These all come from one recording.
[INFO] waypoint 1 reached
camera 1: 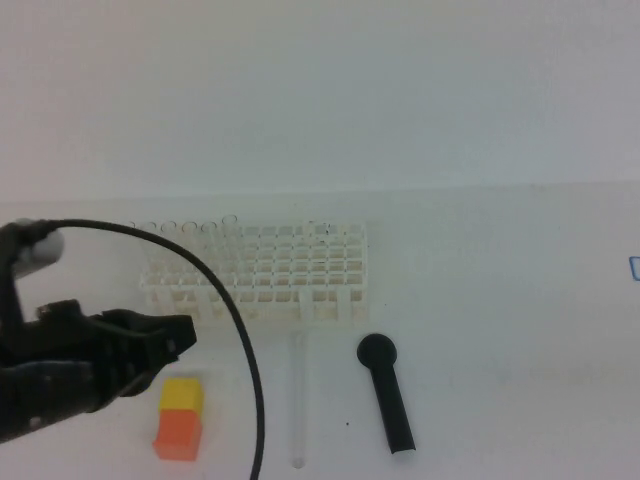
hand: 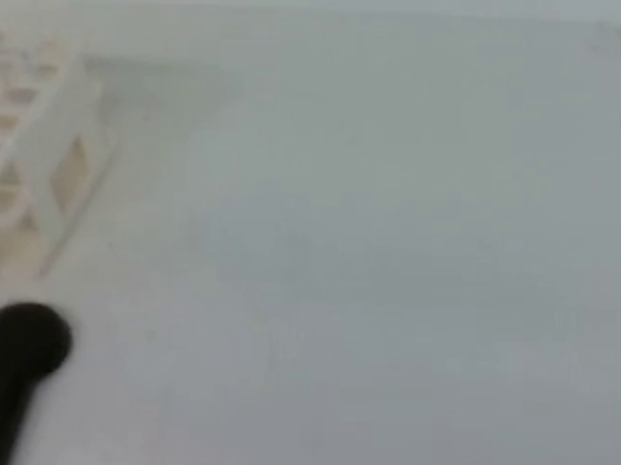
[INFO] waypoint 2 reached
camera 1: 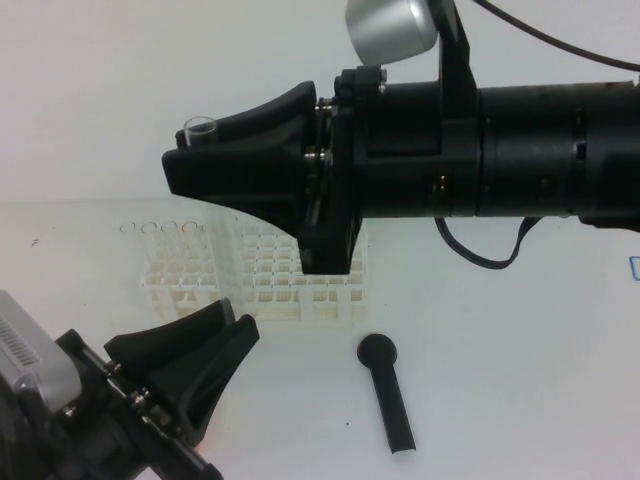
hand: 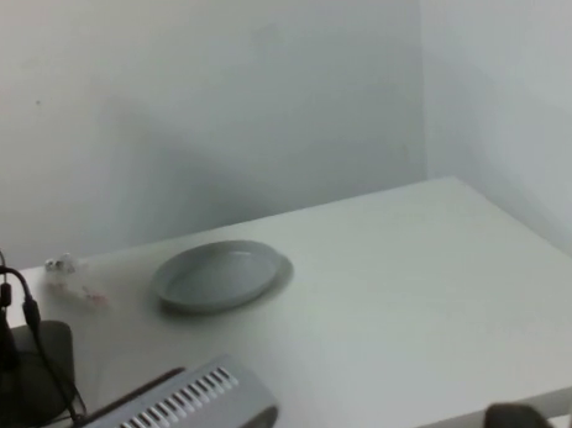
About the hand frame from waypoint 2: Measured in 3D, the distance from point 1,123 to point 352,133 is 51.0 centimetres.
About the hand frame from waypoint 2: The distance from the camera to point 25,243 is 110.9 centimetres.
